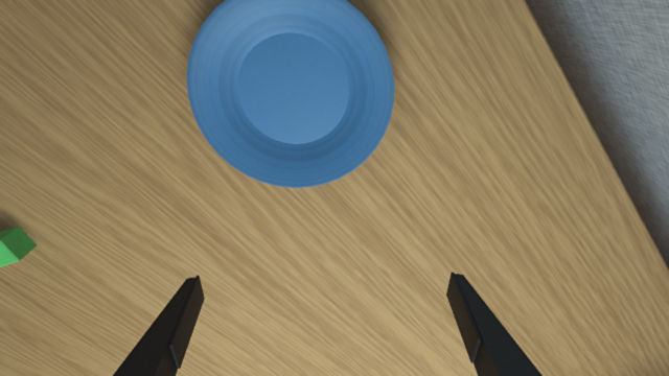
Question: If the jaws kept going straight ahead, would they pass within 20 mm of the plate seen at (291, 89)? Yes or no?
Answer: no

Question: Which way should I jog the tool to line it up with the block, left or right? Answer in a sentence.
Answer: To reach the block, the hand has to go left.

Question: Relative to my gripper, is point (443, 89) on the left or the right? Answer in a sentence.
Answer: To line up with point (443, 89), the gripper must shift right.

